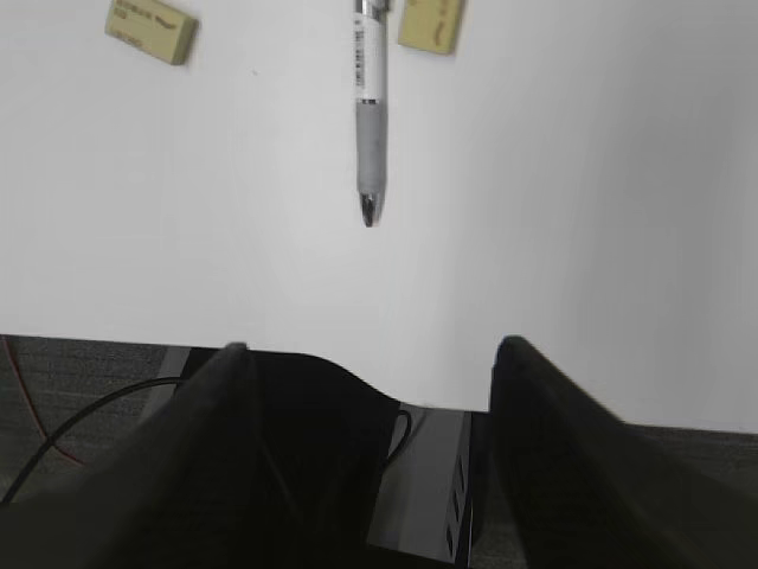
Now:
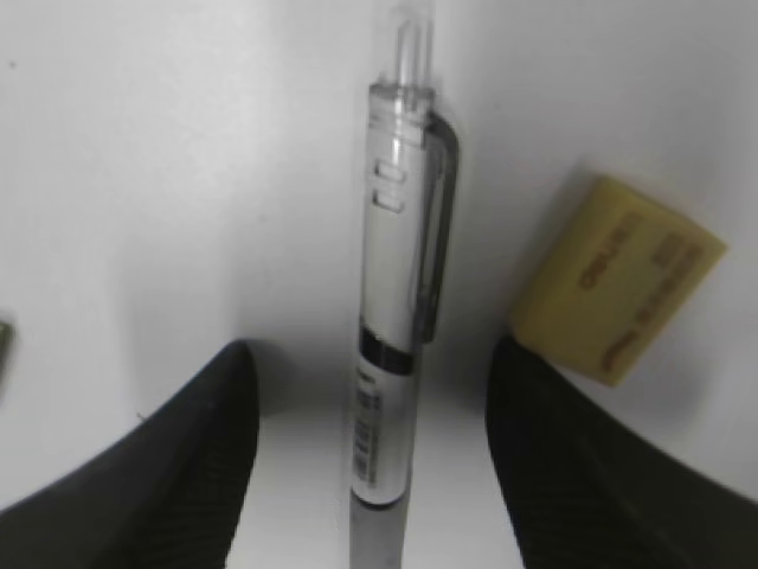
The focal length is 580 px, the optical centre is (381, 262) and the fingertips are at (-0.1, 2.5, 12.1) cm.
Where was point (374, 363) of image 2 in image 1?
[360, 12]
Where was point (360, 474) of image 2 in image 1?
[357, 83]
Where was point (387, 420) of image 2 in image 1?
[369, 46]
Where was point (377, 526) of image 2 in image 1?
[368, 116]
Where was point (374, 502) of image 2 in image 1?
[365, 98]
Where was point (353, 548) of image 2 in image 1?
[357, 131]
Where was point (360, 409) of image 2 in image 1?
[355, 43]
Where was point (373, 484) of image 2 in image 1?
[364, 86]
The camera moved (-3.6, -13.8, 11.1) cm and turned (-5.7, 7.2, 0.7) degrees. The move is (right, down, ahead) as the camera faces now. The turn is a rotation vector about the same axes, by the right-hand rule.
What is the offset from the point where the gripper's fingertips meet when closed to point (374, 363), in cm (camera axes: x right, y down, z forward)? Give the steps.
In image 1: (360, 12)
Lens distortion: small
Without the rotation = (360, 12) rotated by (5.7, -7.2, -0.7) degrees = (280, -63)
Disparity in y = -63 - 363 = -426 px
Pixels from centre = -63 - 262 = -325 px
Depth = (focal length * move down - pixels from centre * move ahead) / disparity = (580 * (-13.8) - (-325) * 11.1) / (-426) = (-8004 - (-3607.5)) / (-426) = -4396.5 / (-426) = 10.3 cm
Right of the camera = (x - centre x) * depth / focal length = (374 - 381) * 10.3 / 580 = -0.1 cm
Down from the camera = (y - centre y) * depth / focal length = (363 - 262) * 10.3 / 580 = 1.8 cm
From the fingertips = (right, down, depth) - fingertips = (-0.1, 1.8, 10.3) - (-0.1, 2.5, 12.1) = (0.0, -0.7, -1.8) cm
Is that point where the fingertips would close? maybe
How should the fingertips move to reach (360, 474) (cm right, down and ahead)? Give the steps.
In image 1: (357, 83)
Lens distortion: small
Without the rotation = (357, 83) rotated by (5.7, -7.2, -0.7) degrees = (278, 15)
Disparity in y = 15 - 474 = -459 px
Pixels from centre = 15 - 262 = -247 px
Depth = (focal length * move down - pixels from centre * move ahead) / disparity = (580 * (-13.8) - (-247) * 11.1) / (-459) = (-8004 - (-2741.7)) / (-459) = -5262.3 / (-459) = 11.5 cm
Right of the camera = (x - centre x) * depth / focal length = (360 - 381) * 11.5 / 580 = -0.4 cm
Down from the camera = (y - centre y) * depth / focal length = (474 - 262) * 11.5 / 580 = 4.2 cm
From the fingertips = (right, down, depth) - fingertips = (-0.4, 4.2, 11.5) - (-0.1, 2.5, 12.1) = (-0.3, 1.7, -0.6) cm
Is that point where the fingertips would close? maybe
